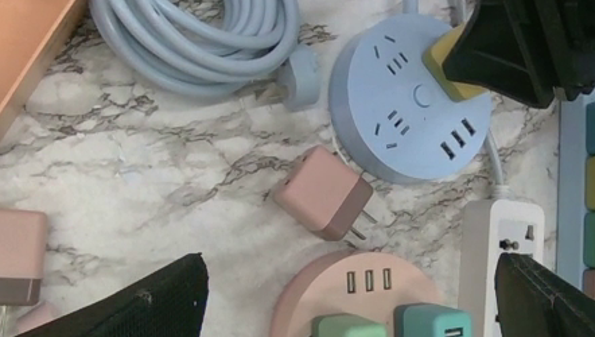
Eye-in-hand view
Q: distance from camera to the spot at column 436, row 159? Tell me briefly.
A: Around 0.368 metres.
Q: What's the spatial distance between the spot at column 284, row 328 and the spot at column 174, row 305? Answer in a sentence.
A: They're about 0.212 metres apart.
Q: So which is further, the spot at column 528, row 16 or the spot at column 284, row 328? Tell me briefly.
A: the spot at column 284, row 328
Q: Give the 3D distance separating the spot at column 528, row 16 and the spot at column 436, row 159. Tell me briefly.
A: Estimated: 0.128 metres.
Q: Would you say the spot at column 53, row 126 sits under 0.2 metres away from the camera? (yes/no)
A: no
Q: Report the depth value at the spot at column 174, row 305. Answer in a sentence.
A: It's roughly 0.127 metres from the lens.
